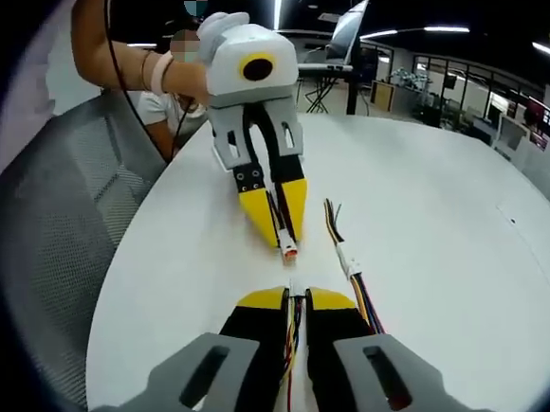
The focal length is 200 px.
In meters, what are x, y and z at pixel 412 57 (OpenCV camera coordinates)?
(4.053, -4.564, 3.658)

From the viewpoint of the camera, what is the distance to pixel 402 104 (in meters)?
3.674

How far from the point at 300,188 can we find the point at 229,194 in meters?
0.107

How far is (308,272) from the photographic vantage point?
6.06 inches

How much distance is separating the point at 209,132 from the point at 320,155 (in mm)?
277

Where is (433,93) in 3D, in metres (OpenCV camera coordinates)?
(4.123, -3.015, 3.374)

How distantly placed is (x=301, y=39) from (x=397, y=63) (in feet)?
9.970

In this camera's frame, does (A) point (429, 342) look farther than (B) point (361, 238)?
No

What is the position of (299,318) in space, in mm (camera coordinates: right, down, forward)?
(15, 76, 118)

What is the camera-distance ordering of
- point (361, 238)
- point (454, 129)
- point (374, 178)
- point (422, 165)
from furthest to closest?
point (454, 129) > point (422, 165) > point (374, 178) > point (361, 238)

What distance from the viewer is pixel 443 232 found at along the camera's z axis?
16.9 cm

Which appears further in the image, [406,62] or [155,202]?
[406,62]

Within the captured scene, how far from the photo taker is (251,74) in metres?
0.101

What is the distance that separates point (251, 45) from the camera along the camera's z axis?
87 millimetres

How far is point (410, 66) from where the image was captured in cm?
385.8

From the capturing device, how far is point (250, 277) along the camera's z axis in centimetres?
15.3

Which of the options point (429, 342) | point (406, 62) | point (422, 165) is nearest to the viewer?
point (429, 342)

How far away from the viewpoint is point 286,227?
0.169m

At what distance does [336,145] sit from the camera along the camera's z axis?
0.347 metres

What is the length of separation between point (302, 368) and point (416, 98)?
5.670m

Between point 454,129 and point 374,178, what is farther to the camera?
point 454,129

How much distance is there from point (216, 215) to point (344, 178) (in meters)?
0.171

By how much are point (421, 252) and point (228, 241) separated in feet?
0.622
